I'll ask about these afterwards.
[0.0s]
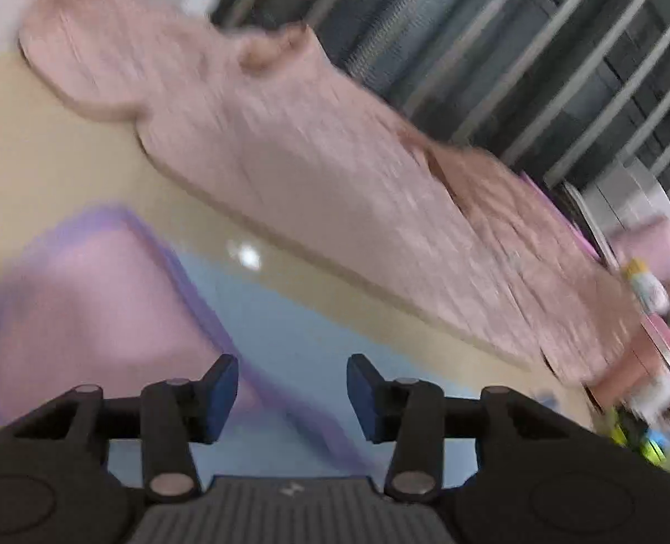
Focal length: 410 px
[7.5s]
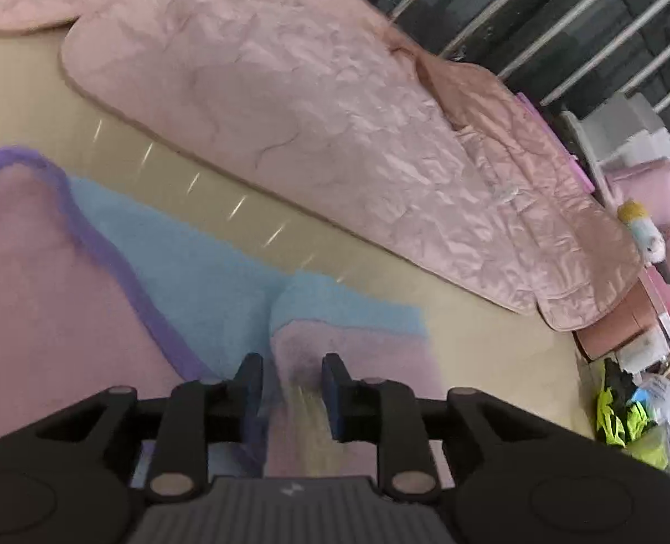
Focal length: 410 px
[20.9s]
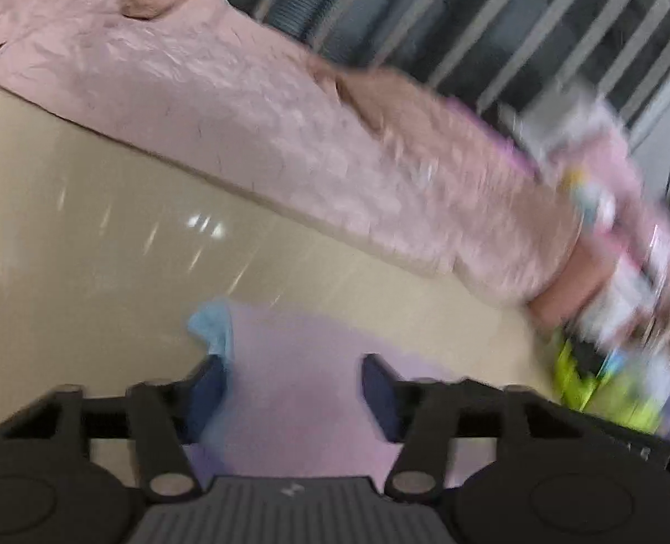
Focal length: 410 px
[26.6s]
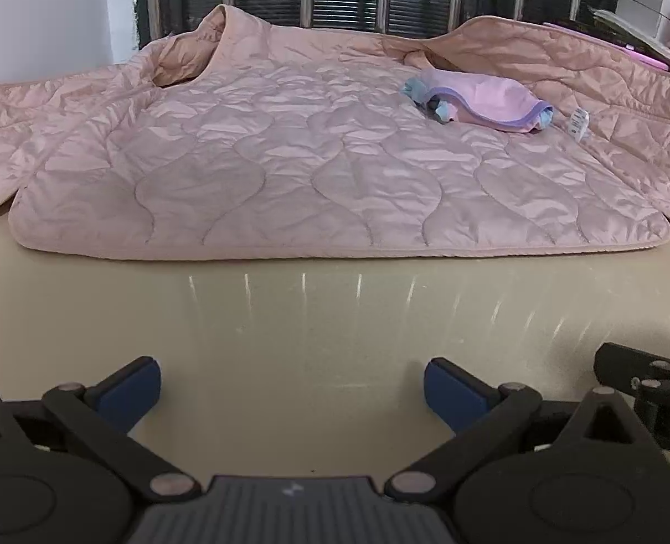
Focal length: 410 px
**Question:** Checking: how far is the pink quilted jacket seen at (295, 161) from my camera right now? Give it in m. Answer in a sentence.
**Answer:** It's 0.29 meters away.

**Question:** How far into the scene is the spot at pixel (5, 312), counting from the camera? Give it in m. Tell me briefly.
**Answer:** Around 0.17 meters.

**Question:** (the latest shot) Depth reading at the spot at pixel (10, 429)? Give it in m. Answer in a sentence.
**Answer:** It's roughly 0.06 meters from the lens.

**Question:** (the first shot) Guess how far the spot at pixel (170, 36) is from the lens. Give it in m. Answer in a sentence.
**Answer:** I'd estimate 0.48 meters.

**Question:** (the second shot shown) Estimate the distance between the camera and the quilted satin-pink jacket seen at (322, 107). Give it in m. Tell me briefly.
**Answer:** Roughly 0.36 meters from the viewpoint.

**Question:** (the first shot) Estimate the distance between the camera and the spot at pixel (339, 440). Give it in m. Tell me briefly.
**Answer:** About 0.22 meters from the camera.

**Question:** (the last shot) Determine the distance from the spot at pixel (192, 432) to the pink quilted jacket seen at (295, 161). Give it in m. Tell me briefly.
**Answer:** Looks like 0.21 meters.

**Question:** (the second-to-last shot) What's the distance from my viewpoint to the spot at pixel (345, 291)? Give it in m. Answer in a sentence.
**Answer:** The depth is 0.31 meters.

